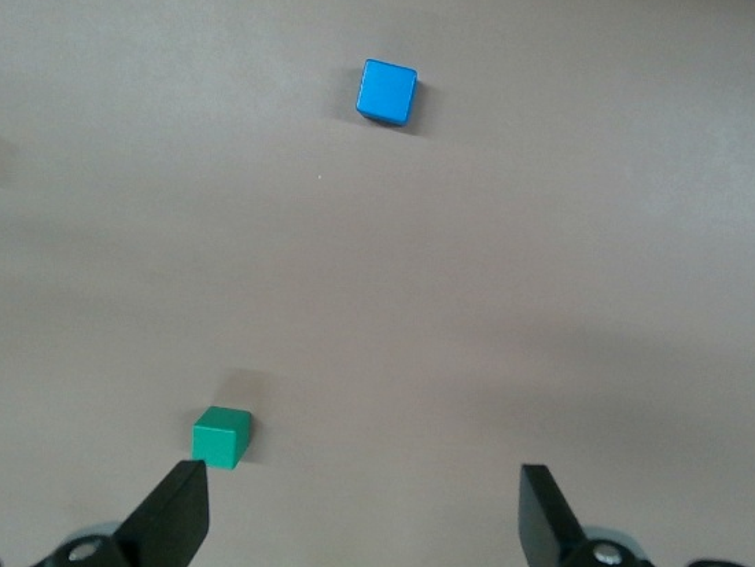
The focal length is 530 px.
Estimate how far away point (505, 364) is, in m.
0.61
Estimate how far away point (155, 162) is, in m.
0.58
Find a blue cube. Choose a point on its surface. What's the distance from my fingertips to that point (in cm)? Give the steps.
Where the fingertips would meet: at (369, 477), depth ~ 16.4 cm
Blue cube: at (389, 91), depth ~ 50.8 cm
Forward = object depth - fingertip depth = 50.8 - 16.4 = 34.4 cm
Right of the fingertips ~ -0.4 cm
Down from the fingertips ~ -24.4 cm
Total distance = sqrt(forward**2 + right**2 + down**2) = sqrt(34.4**2 + (-0.4)**2 + (-24.4)**2) = 42.2 cm
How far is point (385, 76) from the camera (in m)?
0.51
